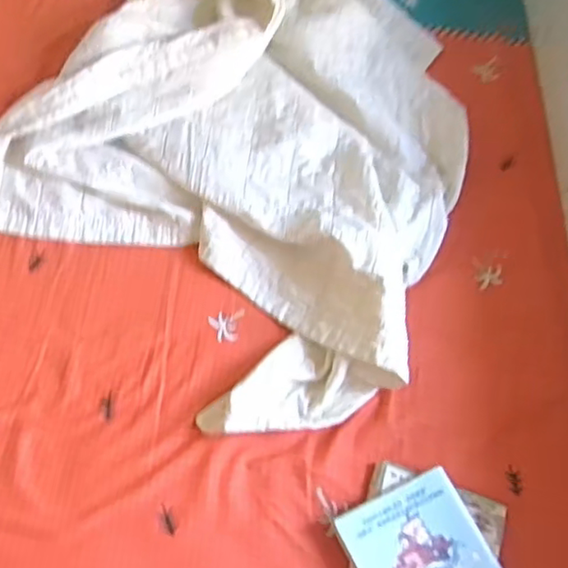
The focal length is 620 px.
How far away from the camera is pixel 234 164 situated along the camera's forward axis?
100.7 centimetres

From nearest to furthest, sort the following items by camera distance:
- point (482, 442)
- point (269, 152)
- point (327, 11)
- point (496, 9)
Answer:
point (482, 442) → point (269, 152) → point (327, 11) → point (496, 9)

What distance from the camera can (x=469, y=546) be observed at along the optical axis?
2.782 feet

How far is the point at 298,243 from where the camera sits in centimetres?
95.8

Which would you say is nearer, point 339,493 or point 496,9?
point 339,493

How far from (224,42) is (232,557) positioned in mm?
815

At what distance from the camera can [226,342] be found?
935 mm

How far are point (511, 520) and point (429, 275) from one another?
37.0 centimetres

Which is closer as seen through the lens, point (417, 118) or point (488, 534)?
point (488, 534)

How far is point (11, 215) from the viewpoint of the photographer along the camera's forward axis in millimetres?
957

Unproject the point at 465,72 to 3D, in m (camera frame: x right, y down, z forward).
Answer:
(0.333, -0.398, 1.230)

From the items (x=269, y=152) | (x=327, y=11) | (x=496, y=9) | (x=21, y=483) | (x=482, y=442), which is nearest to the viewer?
(x=21, y=483)

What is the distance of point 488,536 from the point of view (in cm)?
87.4

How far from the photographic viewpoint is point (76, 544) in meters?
0.780

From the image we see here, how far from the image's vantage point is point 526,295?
3.385ft

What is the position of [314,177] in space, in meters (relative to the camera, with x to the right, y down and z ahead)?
(0.044, -0.172, 1.025)

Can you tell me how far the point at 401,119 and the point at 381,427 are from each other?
0.547 m

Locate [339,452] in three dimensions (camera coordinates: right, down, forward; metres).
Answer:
(0.074, 0.239, 0.900)

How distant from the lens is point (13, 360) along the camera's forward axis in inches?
34.22

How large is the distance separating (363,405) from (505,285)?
1.023 ft

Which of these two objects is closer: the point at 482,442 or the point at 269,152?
the point at 482,442

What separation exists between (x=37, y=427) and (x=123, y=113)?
0.532 m

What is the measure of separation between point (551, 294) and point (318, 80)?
523 mm
